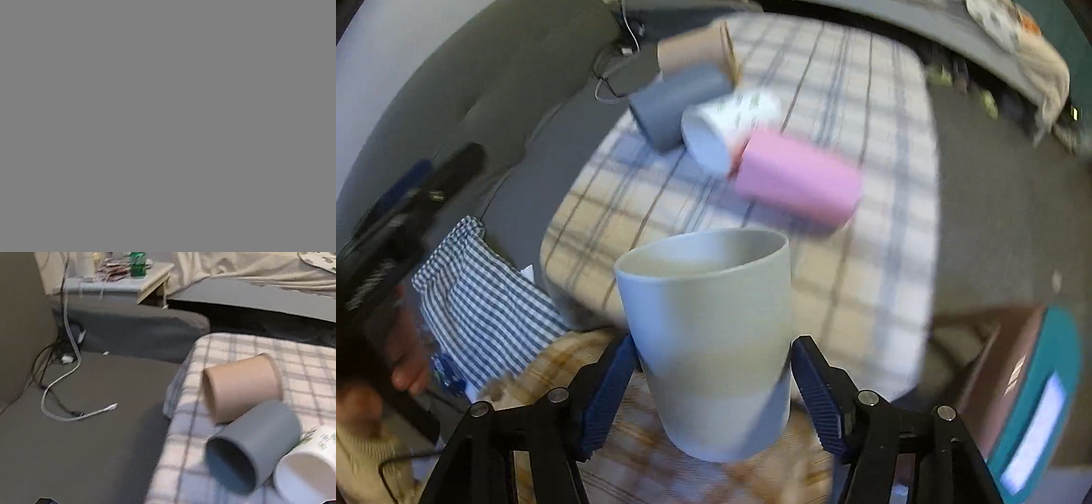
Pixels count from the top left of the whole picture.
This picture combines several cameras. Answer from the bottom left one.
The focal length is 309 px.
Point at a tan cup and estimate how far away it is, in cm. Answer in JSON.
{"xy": [242, 385], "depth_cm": 37.1}
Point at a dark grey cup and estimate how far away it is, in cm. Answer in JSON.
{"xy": [252, 453], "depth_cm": 28.4}
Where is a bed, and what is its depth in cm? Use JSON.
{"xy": [298, 282], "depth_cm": 142.4}
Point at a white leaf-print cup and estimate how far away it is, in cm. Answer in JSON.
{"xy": [312, 472], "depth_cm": 28.6}
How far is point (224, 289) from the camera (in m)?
1.52
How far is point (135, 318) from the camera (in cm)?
91.8
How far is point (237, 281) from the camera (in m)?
1.49
